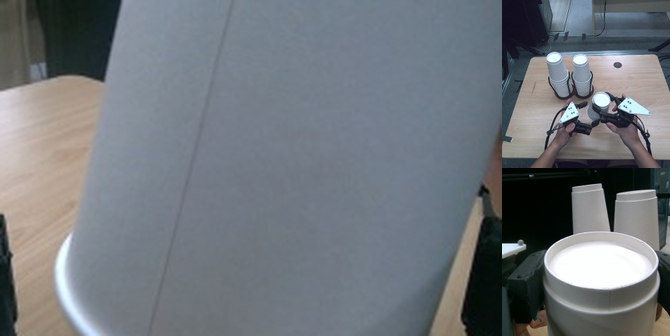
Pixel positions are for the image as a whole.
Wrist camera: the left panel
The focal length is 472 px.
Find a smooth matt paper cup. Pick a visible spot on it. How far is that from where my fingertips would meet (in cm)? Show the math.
Where the fingertips would meet: pixel (230, 257), depth ≈ 11.4 cm
Smooth matt paper cup: pixel (292, 182), depth ≈ 7.6 cm
Forward = object depth - fingertip depth = 7.6 - 11.4 = -3.8 cm
Right of the fingertips ≈ 0.7 cm
Down from the fingertips ≈ -1.4 cm
Straight-line distance = sqrt(forward^2 + right^2 + down^2) = sqrt((-3.8)^2 + 0.7^2 + (-1.4)^2) = 4.1 cm
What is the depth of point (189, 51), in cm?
7.5
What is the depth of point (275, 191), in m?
0.077
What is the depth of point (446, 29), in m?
0.070
